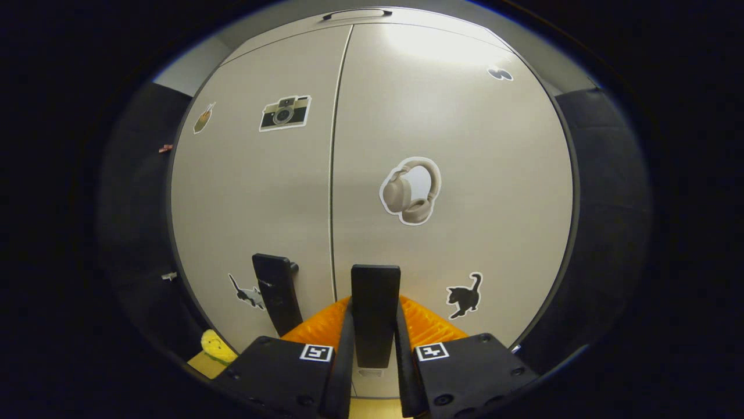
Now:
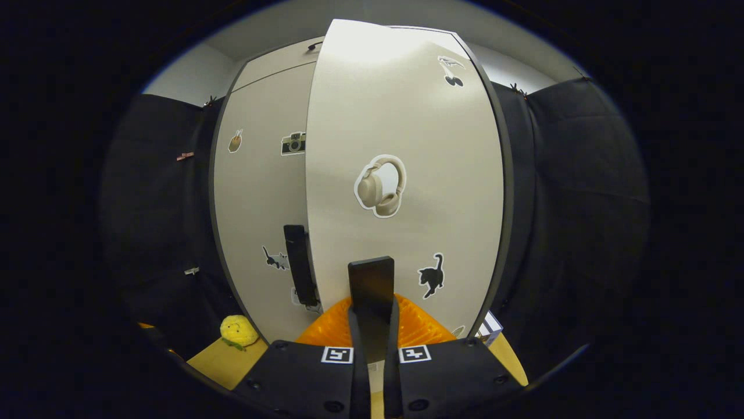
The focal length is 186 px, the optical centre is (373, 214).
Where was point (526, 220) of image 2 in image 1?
hidden
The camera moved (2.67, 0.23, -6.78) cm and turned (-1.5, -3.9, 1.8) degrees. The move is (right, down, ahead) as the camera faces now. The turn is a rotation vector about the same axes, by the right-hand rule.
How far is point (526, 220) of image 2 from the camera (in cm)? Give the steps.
Match in image 1: hidden, so can't triangulate
Estimated depth ≈ 45.2 cm
